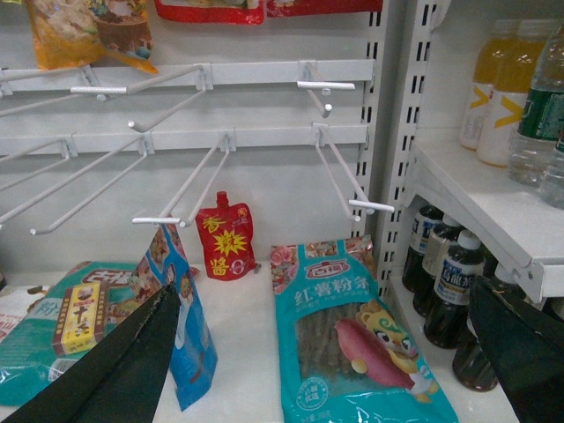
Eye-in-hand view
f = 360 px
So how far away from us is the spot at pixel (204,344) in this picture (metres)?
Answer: 0.473 m or so.
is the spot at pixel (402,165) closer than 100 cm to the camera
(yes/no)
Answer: yes
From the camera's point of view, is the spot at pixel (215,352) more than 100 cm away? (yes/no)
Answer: no
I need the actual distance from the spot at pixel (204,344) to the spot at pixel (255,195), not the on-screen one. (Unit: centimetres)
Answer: Just about 27.8 cm.
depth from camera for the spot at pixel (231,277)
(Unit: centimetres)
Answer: Its depth is about 66.3 cm.
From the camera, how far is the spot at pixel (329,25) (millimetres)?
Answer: That's 517 mm.
